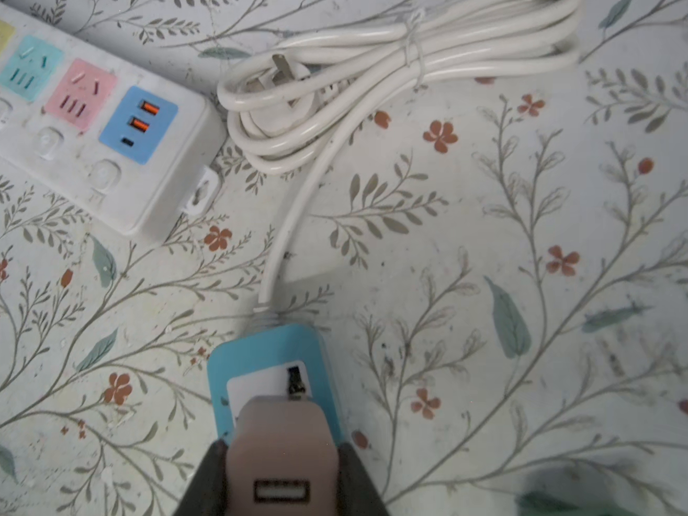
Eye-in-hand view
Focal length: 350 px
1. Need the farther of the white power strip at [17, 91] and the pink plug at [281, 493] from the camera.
The white power strip
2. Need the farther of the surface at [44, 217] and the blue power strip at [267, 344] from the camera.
The surface at [44, 217]
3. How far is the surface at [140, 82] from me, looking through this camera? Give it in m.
0.170 m
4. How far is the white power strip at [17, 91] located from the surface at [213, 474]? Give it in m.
0.226 m
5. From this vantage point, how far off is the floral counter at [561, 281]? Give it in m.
0.179 m
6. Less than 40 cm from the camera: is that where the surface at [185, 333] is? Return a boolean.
True
